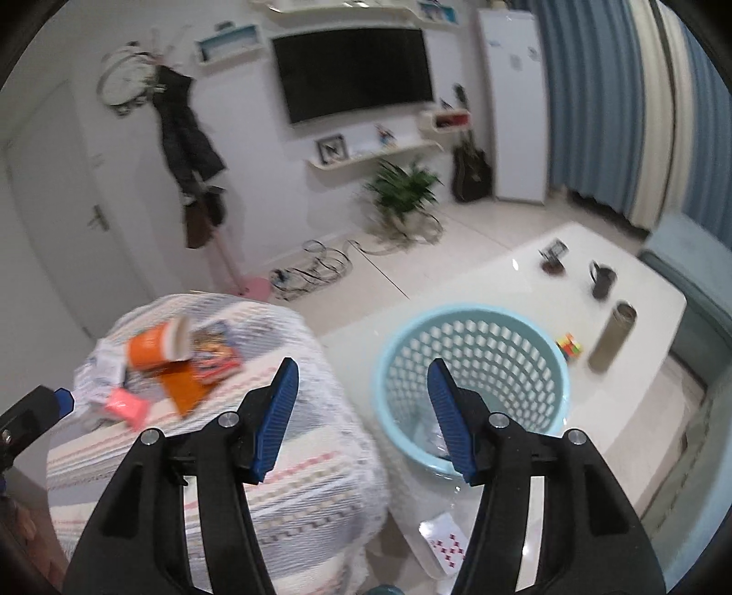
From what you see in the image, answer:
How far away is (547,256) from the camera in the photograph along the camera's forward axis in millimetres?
800

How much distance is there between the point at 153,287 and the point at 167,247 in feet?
1.077

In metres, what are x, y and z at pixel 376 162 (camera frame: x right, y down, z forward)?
(0.078, -0.953, 1.823)

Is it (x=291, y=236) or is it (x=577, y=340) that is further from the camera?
(x=291, y=236)

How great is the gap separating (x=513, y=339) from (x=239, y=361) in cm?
40.0

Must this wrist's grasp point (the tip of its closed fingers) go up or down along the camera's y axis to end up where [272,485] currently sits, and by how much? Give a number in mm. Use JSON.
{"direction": "down", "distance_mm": 134}

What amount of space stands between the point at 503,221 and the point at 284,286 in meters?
1.620

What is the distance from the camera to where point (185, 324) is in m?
0.341

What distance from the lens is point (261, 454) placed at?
67mm

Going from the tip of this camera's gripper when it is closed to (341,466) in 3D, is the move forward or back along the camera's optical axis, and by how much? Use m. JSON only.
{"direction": "forward", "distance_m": 0.090}

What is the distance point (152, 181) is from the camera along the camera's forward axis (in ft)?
4.023

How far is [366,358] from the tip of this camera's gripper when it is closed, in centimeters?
57.8

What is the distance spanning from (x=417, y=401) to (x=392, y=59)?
1986mm

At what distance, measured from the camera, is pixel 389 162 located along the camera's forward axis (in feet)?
5.996

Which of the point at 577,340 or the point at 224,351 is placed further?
the point at 577,340

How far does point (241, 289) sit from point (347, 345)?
1.210m

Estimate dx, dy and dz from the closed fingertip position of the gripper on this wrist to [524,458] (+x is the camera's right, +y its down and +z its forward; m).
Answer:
(0.042, 0.007, -0.072)

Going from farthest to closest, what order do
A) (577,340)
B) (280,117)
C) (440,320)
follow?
(280,117) > (577,340) > (440,320)

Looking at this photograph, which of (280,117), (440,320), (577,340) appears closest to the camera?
(440,320)

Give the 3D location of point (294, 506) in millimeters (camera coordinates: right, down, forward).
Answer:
(-62, 182, 189)

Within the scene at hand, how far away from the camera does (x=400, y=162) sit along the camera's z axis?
186.7cm

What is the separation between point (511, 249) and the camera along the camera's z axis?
5.268ft

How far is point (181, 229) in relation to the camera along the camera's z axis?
4.842ft

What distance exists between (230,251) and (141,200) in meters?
0.730

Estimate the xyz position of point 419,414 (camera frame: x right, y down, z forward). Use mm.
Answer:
(105, 226, 504)

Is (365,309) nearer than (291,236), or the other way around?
(365,309)

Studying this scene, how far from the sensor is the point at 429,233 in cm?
190.2
